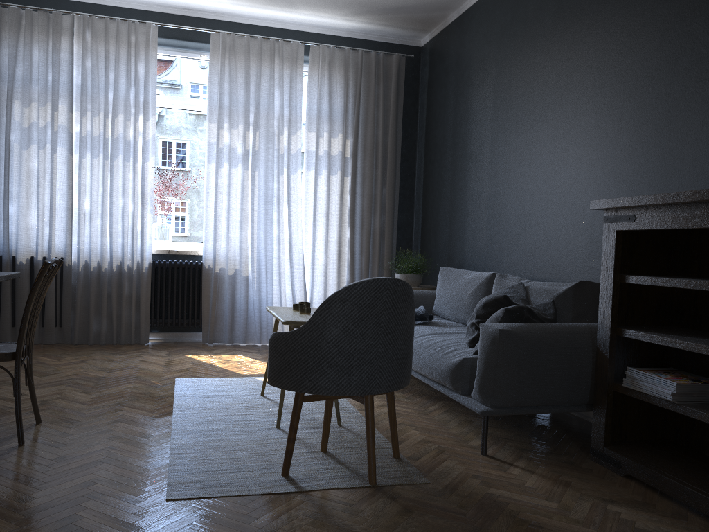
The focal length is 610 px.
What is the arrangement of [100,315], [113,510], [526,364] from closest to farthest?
[113,510] < [526,364] < [100,315]

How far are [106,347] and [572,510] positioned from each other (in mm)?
4140

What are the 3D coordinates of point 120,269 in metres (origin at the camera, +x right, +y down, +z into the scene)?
(-2.04, -0.05, 5.33)

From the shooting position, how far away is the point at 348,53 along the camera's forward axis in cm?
571

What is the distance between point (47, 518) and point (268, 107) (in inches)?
168

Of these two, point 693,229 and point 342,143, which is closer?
point 693,229

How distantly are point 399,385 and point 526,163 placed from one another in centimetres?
231

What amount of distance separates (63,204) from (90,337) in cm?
115

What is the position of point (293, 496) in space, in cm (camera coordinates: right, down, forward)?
(-22, 81, 225)

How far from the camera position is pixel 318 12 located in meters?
5.46

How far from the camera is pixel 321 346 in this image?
2314 millimetres

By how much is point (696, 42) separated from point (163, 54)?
4.51 metres

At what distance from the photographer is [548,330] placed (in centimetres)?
280

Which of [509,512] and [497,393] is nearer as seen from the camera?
[509,512]

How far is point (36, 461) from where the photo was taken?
2495mm

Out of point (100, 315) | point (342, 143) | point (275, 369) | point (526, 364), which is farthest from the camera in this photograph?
point (342, 143)

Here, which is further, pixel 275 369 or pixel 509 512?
pixel 275 369

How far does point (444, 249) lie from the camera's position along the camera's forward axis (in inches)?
215

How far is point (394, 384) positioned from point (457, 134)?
3357 mm

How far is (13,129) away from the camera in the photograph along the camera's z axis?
5.08m

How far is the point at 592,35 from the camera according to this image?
3522 millimetres

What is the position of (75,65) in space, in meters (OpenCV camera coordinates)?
(-2.34, -1.76, 5.15)

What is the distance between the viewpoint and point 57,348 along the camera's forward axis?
506cm
